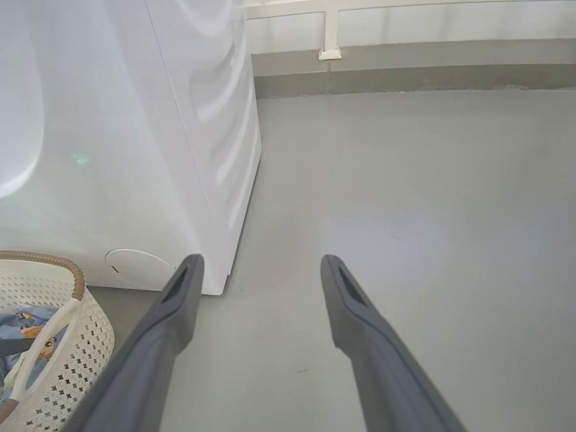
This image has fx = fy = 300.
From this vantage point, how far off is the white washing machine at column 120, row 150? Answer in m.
0.247
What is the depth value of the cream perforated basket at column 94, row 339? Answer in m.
0.341
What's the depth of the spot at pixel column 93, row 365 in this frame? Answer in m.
0.342
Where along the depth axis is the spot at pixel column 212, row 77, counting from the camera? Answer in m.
0.355
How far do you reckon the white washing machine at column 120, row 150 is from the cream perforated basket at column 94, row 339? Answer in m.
0.248
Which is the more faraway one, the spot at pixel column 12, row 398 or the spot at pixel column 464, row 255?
spot at pixel column 464, row 255
